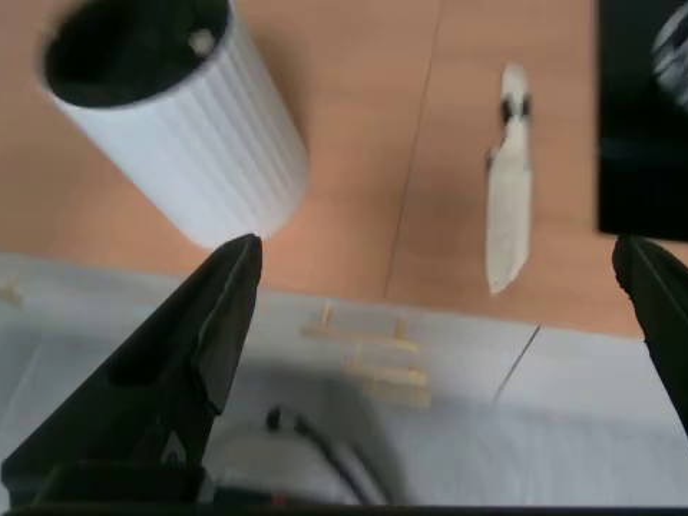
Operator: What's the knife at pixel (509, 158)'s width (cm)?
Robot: around 4.1 cm
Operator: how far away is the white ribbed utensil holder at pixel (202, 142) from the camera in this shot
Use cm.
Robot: around 33.2 cm
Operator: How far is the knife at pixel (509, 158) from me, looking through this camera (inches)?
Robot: around 18.7 in
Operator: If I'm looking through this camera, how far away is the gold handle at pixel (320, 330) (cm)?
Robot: around 56.5 cm
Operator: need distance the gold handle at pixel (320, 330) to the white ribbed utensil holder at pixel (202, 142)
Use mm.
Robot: around 291 mm
